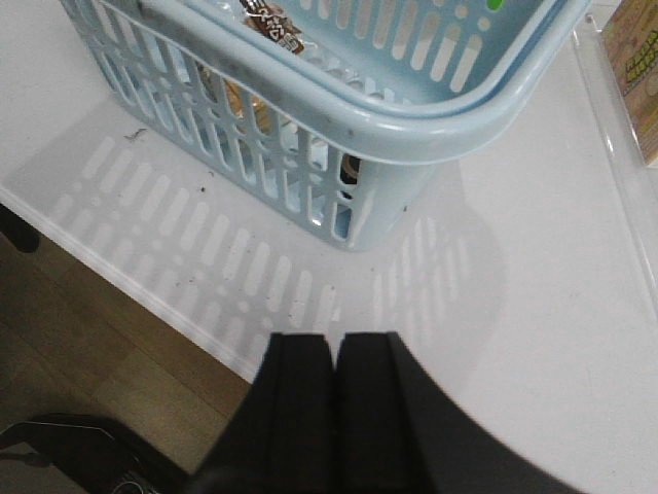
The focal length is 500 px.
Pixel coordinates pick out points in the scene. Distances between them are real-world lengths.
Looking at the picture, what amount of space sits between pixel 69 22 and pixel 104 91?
90 mm

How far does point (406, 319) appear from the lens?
0.357 meters

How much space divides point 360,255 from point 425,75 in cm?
16.6

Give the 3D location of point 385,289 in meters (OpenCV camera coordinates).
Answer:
(0.043, 0.040, 0.366)

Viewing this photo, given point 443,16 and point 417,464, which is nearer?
point 417,464

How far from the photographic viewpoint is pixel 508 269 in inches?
15.04

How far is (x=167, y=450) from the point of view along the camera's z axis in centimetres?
100.2

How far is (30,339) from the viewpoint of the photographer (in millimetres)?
1079

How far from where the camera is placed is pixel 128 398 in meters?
1.039

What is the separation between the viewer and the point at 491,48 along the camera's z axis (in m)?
0.366

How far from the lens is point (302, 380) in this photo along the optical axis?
0.093 metres

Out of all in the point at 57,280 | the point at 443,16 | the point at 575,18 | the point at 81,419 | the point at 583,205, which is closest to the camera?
the point at 575,18

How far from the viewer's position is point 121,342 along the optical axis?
109.0cm

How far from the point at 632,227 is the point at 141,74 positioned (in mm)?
385

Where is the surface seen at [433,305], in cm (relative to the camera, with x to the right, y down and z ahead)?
(7.7, 5.0, 36.4)

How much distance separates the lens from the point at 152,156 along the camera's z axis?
15.72 inches

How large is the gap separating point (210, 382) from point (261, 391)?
41.08 inches

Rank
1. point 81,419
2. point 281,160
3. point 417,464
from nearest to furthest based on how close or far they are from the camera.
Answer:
point 417,464 < point 281,160 < point 81,419

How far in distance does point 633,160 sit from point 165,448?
94.3cm

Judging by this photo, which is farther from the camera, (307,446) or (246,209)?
(246,209)

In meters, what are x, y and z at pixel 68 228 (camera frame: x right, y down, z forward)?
(-0.184, -0.004, 0.366)

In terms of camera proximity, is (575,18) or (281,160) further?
(281,160)
